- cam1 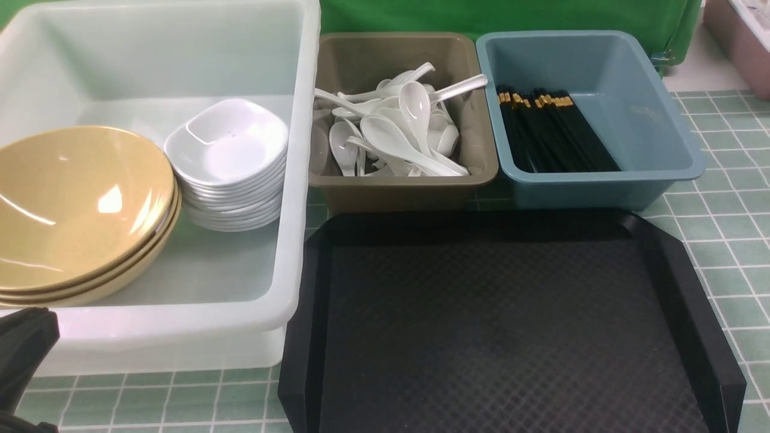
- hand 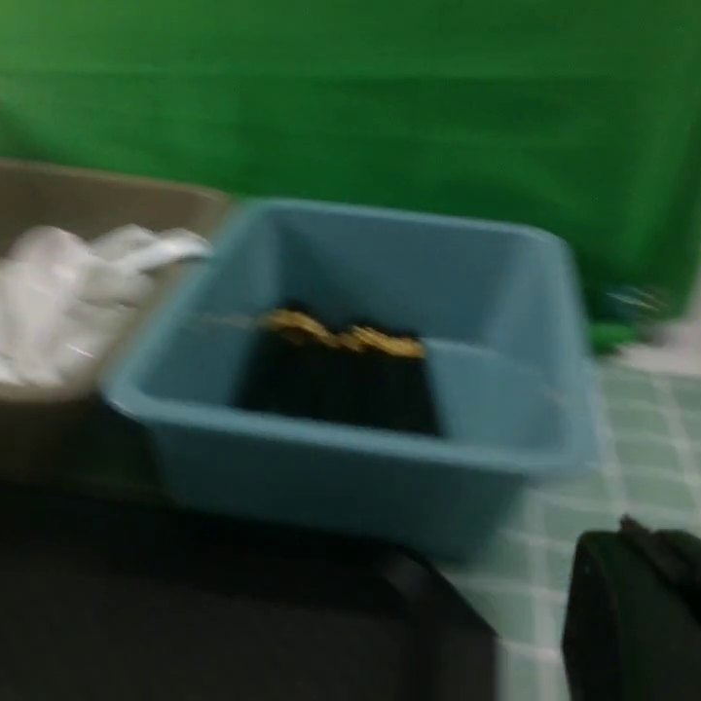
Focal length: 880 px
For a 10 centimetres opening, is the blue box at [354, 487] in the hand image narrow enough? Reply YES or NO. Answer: NO
